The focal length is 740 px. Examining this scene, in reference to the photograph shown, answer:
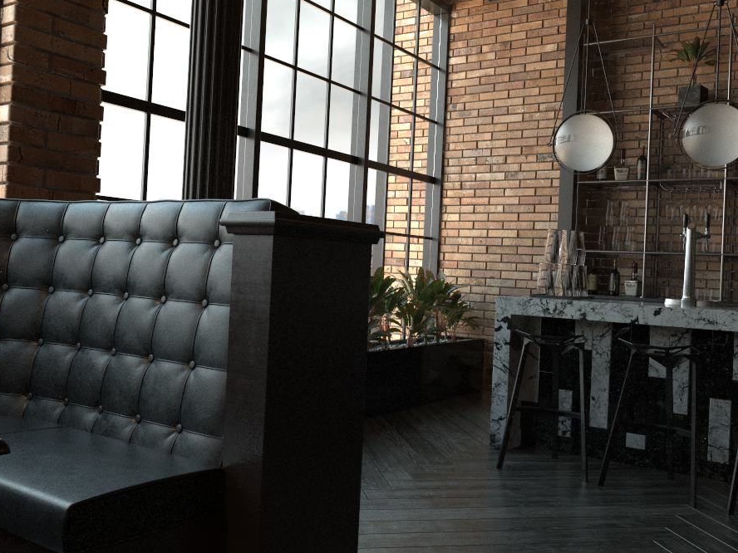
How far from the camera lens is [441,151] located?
6757mm

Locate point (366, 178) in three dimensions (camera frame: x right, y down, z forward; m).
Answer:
(-0.02, -0.77, 5.78)

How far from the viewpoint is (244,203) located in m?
2.10

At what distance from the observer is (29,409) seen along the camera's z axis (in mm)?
2371

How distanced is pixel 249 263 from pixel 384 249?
4309 millimetres

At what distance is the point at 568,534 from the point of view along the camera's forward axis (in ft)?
9.70

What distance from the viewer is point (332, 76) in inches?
216

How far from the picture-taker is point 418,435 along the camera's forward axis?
4.61 meters

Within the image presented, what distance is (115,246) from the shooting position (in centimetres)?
235

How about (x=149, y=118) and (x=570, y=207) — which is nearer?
(x=149, y=118)

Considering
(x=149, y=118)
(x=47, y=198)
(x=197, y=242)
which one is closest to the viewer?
(x=197, y=242)

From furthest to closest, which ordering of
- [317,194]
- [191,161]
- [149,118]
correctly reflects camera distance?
[317,194], [149,118], [191,161]

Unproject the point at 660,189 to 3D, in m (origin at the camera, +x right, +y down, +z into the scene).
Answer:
(2.41, -0.72, 6.06)

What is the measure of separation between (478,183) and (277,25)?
2.42m

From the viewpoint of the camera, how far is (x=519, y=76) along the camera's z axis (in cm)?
636

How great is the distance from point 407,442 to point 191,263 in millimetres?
2603

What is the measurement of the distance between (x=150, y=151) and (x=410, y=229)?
286cm

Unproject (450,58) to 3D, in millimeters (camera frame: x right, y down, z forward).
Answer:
(755, -2014, 6747)

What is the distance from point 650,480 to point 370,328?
79.0 inches

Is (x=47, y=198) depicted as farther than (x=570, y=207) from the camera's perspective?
No

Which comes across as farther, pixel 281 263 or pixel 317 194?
pixel 317 194

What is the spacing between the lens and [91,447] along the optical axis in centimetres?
201

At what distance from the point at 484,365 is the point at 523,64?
2654 millimetres
